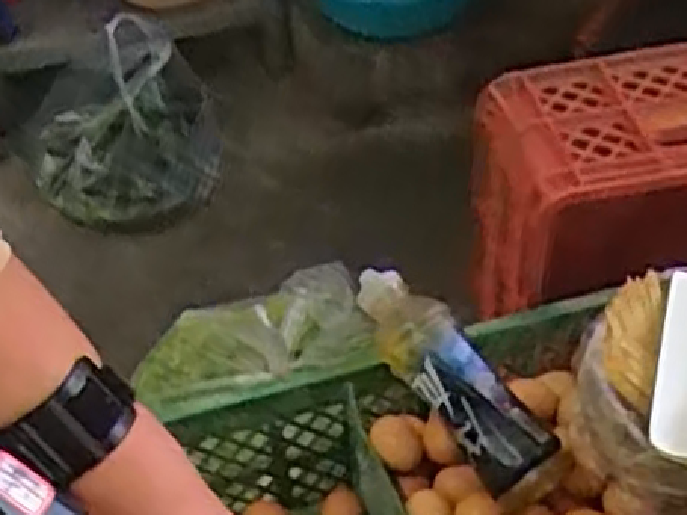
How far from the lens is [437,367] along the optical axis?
869 millimetres

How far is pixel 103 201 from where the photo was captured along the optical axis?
178.1 cm

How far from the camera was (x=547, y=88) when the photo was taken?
1.04 meters

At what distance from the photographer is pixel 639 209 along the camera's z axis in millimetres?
1321

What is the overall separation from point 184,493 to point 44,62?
149.5 centimetres

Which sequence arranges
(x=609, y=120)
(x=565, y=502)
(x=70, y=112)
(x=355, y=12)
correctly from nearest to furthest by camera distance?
(x=565, y=502) → (x=609, y=120) → (x=70, y=112) → (x=355, y=12)

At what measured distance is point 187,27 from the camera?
2.04 meters

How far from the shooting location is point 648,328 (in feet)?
2.71

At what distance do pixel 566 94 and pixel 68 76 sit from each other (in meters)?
1.03

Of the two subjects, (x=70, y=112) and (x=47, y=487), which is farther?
(x=70, y=112)

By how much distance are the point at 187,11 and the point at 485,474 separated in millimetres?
1380

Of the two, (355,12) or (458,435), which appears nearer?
(458,435)

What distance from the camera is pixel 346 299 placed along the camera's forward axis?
1.27m

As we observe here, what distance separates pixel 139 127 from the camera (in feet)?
5.78

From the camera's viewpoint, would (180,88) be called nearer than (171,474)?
No

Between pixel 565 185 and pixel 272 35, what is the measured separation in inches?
45.24

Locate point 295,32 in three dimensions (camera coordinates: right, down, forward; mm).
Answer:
(-91, -416, 2035)

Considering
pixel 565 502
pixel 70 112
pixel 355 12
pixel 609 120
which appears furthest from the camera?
pixel 355 12

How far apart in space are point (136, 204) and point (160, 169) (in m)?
0.07

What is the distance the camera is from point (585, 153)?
3.282ft

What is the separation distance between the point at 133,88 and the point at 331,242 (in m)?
0.42

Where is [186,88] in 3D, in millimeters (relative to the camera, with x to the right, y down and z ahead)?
(-270, -290, 1866)

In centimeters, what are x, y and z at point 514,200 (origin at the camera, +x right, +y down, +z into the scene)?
(15.2, -5.1, 98.5)
